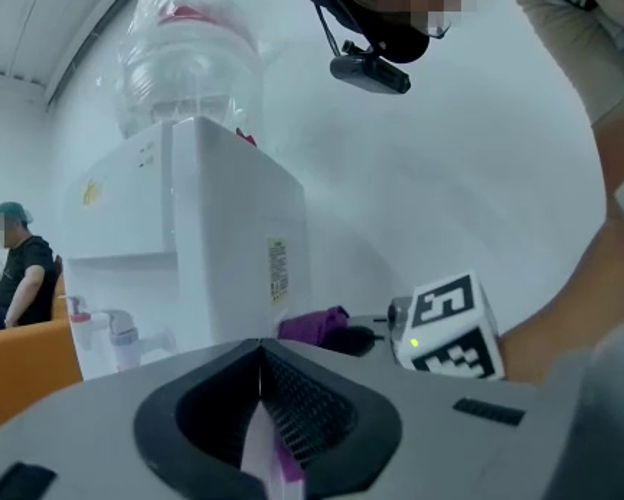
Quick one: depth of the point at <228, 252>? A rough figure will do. 151 millimetres
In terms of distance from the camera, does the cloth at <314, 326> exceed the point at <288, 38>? no
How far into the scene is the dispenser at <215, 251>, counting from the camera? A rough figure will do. 137 millimetres
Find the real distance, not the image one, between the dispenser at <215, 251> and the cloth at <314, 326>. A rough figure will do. 144 millimetres
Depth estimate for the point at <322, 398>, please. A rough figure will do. 75 millimetres
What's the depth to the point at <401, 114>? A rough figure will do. 412 millimetres
